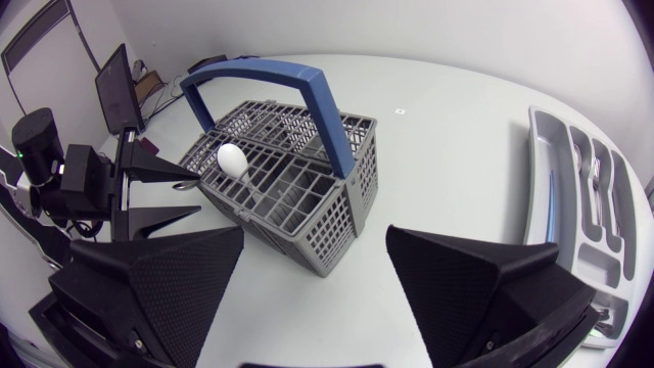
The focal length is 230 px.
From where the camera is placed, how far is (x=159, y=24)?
107.4 cm

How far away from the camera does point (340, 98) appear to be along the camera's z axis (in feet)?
1.63

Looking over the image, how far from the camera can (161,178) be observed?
0.20 metres

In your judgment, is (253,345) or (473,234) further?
(473,234)

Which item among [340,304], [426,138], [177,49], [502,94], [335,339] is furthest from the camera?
[177,49]

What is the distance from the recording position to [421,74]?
1.639 ft

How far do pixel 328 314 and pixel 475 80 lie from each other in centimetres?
57.8

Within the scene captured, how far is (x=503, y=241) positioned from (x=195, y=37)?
4.910ft

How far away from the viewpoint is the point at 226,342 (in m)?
0.21

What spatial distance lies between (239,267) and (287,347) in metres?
0.13

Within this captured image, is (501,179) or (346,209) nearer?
(346,209)

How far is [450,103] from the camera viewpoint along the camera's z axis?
0.40 m

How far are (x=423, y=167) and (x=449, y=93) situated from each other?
0.762 feet

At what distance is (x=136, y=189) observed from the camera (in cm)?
49.1

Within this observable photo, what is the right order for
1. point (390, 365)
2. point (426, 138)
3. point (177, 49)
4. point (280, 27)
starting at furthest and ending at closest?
point (177, 49) > point (280, 27) > point (426, 138) > point (390, 365)

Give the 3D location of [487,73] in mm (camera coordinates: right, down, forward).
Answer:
(458, -267, 458)

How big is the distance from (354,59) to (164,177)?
607 millimetres

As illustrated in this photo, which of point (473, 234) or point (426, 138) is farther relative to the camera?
point (426, 138)

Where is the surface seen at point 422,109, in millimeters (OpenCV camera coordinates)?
(203, -121, 408)

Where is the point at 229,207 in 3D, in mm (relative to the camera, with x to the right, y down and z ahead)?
(-87, 34, 217)

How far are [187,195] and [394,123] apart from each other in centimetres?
42.4

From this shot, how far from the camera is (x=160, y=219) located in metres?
0.18

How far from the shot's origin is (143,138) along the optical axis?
70.8 centimetres
